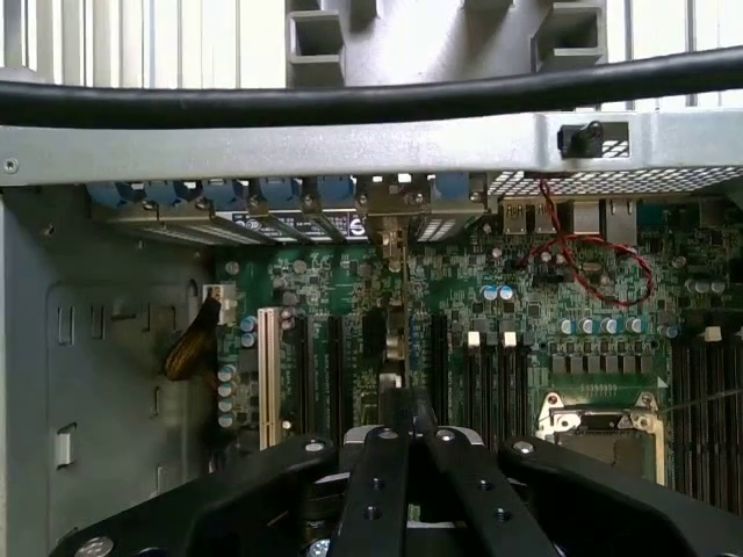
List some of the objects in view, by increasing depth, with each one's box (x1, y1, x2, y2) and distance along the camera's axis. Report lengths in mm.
- brown cable bundle: [163, 296, 222, 381], 216 mm
- green motherboard: [216, 205, 743, 482], 261 mm

